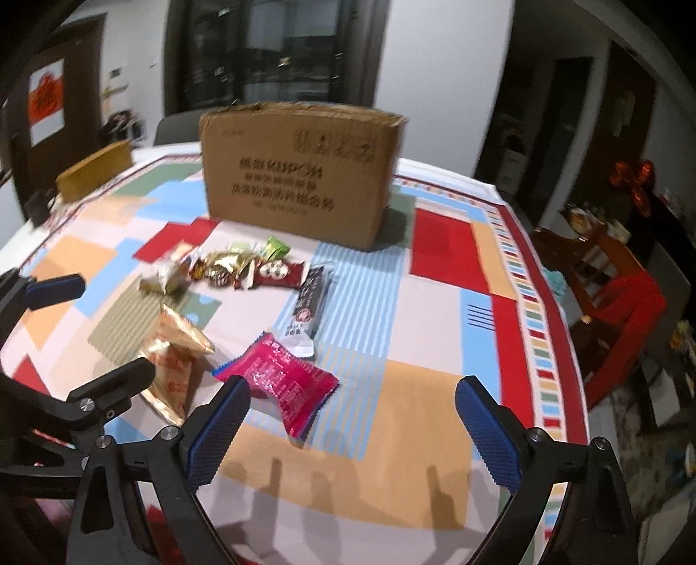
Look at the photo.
Is the surface at x=572, y=251 nearer the camera than the surface at x=266, y=135 is? Write 1 for yes and 0 for no.
=> 0
Of the surface at x=460, y=343 and the surface at x=308, y=75, is the latter farther from the camera? Write 1 for yes and 0 for no.
=> 1
Depth to the surface at x=332, y=149, please. I need it in metres. Round it.
=> 0.22
What distance is the surface at x=548, y=400 from the camera at (metres)? Round it.
=> 0.19
